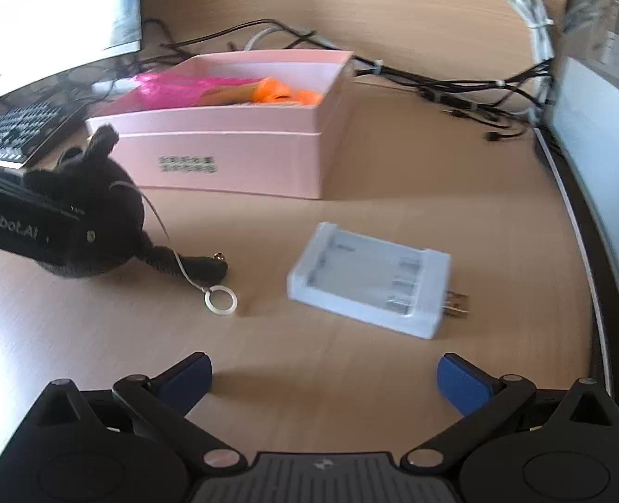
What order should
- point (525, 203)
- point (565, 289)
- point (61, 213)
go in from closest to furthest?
point (61, 213) → point (565, 289) → point (525, 203)

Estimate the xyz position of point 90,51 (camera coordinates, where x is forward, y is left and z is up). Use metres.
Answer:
(0.405, 0.353, 0.328)

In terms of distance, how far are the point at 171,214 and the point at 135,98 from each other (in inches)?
5.79

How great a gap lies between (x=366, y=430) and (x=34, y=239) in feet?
0.600

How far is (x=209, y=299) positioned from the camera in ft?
0.590

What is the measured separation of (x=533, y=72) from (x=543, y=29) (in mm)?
58

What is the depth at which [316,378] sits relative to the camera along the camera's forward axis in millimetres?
146

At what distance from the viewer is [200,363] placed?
0.116 m

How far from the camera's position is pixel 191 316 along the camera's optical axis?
0.564 ft

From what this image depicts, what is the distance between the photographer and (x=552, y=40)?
10.57 inches

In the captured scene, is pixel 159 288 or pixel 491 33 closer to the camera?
pixel 159 288

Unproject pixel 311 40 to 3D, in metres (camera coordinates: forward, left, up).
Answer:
(0.378, 0.001, 0.265)

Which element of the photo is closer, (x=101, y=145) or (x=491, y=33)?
(x=101, y=145)

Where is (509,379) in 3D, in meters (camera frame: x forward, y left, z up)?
(0.081, -0.056, -0.035)

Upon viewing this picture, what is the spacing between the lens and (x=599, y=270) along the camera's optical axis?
0.146 meters

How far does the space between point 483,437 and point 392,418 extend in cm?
7.9

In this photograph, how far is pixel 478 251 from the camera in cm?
20.1

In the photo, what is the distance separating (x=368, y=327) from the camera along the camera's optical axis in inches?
6.46

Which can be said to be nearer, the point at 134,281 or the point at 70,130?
the point at 134,281

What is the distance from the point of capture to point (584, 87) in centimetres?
20.1

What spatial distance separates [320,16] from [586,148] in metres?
0.368

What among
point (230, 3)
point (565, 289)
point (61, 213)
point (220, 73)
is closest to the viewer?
point (61, 213)

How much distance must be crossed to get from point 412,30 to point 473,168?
22.7cm
